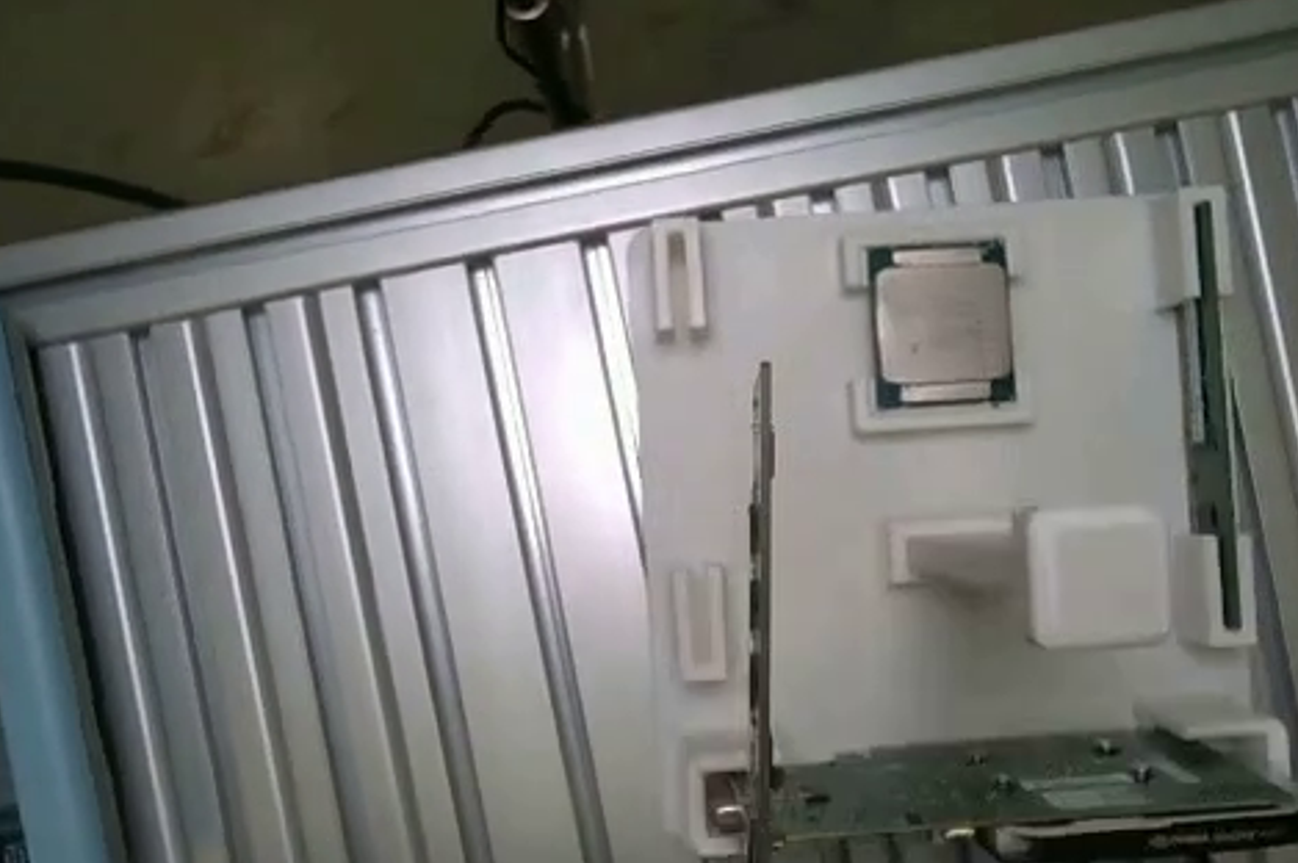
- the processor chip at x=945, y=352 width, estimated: 4.3 cm.
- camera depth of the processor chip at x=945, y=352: 35.1 cm.
